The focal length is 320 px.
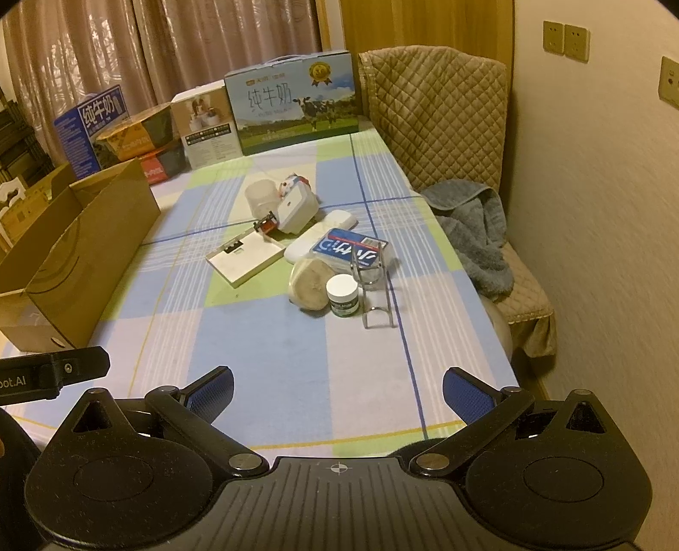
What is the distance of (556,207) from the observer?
2.331 ft

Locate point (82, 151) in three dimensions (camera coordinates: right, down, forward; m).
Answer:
(-0.620, -0.312, 0.545)

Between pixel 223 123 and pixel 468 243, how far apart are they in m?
0.650

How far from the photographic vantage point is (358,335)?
308 mm

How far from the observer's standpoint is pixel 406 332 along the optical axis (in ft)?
1.000

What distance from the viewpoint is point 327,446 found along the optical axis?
0.232m

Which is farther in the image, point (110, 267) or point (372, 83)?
point (372, 83)

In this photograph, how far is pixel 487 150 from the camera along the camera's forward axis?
0.812 m

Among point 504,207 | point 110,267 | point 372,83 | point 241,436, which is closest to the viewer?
point 241,436

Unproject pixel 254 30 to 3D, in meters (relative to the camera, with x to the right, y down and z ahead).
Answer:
(-0.403, -1.183, 1.157)

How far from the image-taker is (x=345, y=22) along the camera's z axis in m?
0.620

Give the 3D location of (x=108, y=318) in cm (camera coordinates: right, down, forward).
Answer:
(-33.0, 5.7, 36.7)

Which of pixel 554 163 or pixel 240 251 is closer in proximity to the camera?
pixel 240 251

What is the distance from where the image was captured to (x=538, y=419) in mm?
71

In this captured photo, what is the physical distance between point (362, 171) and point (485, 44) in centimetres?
61.1

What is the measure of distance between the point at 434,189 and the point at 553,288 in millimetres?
456

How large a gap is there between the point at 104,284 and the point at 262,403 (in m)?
0.325

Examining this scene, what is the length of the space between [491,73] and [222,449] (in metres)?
0.957

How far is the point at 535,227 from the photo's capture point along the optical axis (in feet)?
2.729

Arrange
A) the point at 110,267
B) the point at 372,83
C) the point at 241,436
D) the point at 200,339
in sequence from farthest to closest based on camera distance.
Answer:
the point at 372,83 > the point at 110,267 > the point at 200,339 > the point at 241,436

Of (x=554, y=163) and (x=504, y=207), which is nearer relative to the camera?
(x=554, y=163)

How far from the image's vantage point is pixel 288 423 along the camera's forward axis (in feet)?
0.819

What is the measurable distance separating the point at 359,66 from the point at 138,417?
836 millimetres
